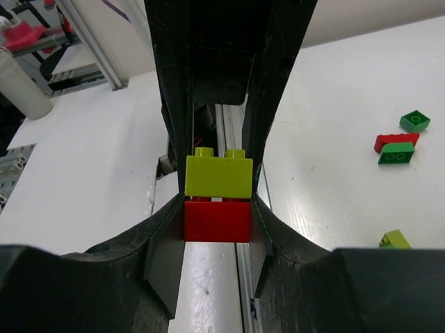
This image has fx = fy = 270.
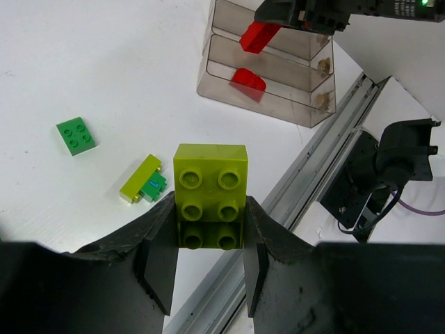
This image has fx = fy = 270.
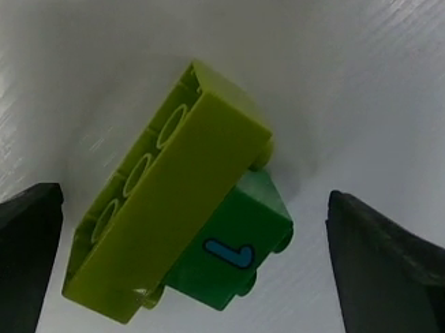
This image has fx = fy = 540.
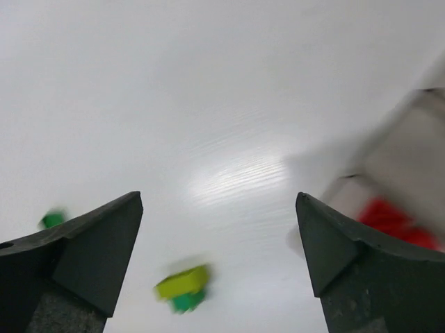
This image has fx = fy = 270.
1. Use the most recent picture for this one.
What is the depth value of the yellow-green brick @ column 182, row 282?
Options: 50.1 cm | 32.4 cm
32.4 cm
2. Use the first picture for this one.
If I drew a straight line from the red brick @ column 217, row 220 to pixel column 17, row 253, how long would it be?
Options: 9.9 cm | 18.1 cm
9.9 cm
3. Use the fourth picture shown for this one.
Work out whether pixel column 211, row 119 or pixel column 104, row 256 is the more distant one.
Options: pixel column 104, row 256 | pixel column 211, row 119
pixel column 211, row 119
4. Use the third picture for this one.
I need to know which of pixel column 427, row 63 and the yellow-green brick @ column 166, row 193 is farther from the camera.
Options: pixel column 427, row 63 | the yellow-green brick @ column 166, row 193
pixel column 427, row 63
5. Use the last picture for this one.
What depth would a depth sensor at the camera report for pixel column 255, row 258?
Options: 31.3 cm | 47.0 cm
31.3 cm
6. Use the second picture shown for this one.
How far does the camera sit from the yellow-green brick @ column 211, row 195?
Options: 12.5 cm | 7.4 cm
12.5 cm
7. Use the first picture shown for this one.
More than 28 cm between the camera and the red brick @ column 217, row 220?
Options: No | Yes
No
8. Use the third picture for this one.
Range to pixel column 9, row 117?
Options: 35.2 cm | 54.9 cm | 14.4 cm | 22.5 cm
14.4 cm
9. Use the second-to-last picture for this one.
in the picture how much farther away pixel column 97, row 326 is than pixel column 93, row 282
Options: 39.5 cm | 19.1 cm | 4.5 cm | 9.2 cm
4.5 cm
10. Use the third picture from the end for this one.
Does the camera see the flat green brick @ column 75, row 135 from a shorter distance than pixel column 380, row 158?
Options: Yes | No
Yes
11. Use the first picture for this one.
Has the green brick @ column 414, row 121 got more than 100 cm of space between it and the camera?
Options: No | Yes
No
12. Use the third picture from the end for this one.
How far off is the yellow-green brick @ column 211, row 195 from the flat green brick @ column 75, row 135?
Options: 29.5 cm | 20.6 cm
29.5 cm
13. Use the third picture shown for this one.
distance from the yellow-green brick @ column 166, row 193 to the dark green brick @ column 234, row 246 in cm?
2.3 cm.
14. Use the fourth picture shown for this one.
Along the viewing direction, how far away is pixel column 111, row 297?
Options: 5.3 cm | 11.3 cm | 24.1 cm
11.3 cm
